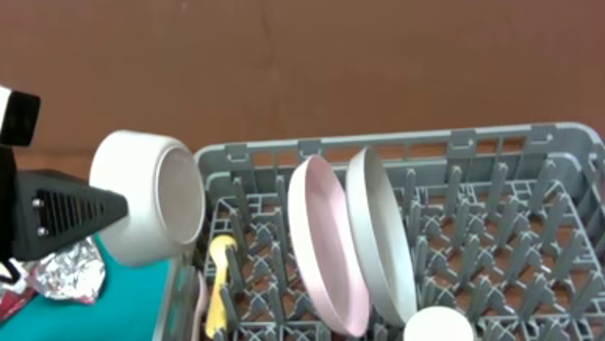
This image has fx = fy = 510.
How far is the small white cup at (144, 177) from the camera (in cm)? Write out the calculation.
Actual size: about 10.3 cm
Endpoints: (136, 133), (160, 258)
Size in pixels = sqrt((160 - 136)^2 + (258 - 133)^2) = 127 px
Distance from the camera = focal length * actual size / size in pixels = 510 * 10.3 / 127 = 41.4 cm
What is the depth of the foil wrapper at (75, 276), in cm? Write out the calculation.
Actual size: about 8.5 cm
Endpoints: (39, 293), (103, 264)
Size in pixels = sqrt((103 - 39)^2 + (293 - 264)^2) = 70 px
Distance from the camera = focal length * actual size / size in pixels = 510 * 8.5 / 70 = 61.9 cm
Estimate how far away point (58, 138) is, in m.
0.836
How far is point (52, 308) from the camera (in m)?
0.657
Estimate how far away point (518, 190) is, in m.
0.653
